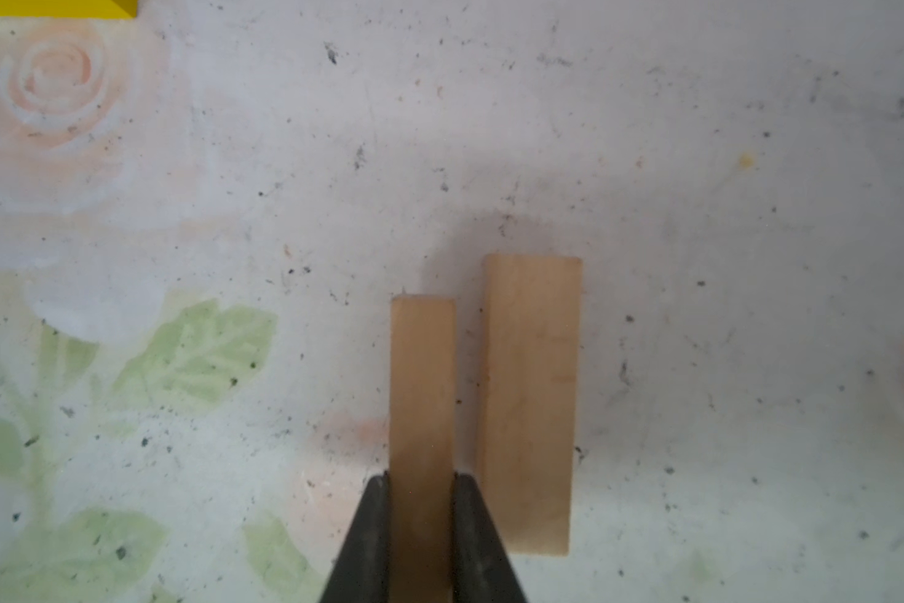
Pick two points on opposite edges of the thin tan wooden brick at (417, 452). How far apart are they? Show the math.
Physical size ~ 1.4 cm
Endpoints: (389, 452), (454, 453)
Apparent size = sqrt((454 - 389)**2 + (453 - 452)**2) = 65 px
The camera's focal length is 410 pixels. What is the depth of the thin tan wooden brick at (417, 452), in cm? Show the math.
Distance from the camera = focal length * physical size / apparent size = 410 * 1.4 / 65 = 8.8 cm
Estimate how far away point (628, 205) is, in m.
0.123
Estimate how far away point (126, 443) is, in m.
0.129
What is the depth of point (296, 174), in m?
0.126
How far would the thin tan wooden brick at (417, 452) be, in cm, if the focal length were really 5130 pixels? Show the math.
Distance from the camera = focal length * physical size / apparent size = 5130 * 1.4 / 65 = 110.5 cm
